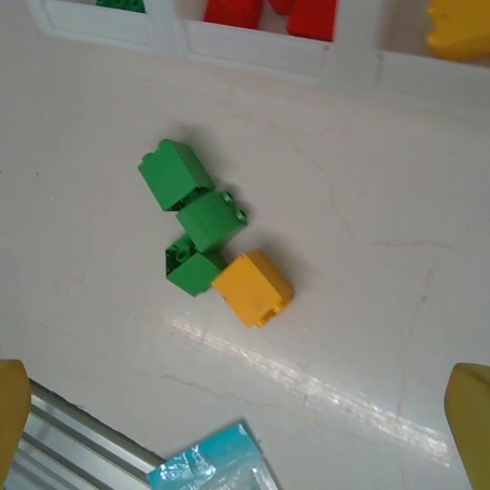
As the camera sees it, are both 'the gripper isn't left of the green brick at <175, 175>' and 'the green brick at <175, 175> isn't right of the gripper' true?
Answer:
yes
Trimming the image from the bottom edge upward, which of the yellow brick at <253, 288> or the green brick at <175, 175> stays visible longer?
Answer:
the green brick
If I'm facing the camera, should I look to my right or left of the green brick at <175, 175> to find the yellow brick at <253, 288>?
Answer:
left
